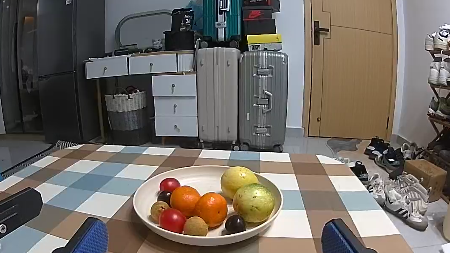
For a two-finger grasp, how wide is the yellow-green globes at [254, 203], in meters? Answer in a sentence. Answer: The true width of the yellow-green globes at [254, 203] is 0.051 m.
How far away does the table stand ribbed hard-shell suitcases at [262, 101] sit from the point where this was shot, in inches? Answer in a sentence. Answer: In this image, the depth of the table stand ribbed hard-shell suitcases at [262, 101] is roughly 69.5 in.
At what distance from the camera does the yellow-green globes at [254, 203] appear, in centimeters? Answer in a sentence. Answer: Along the camera's viewing axis, the yellow-green globes at [254, 203] is 28.8 cm out.
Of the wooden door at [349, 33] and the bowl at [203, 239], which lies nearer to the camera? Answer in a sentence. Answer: Looking at the wooden door at [349, 33] and the bowl at [203, 239], the camera sits closer to the bowl.
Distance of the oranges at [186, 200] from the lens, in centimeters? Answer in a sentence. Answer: The z-distance from the camera to the oranges at [186, 200] is 31.3 cm.
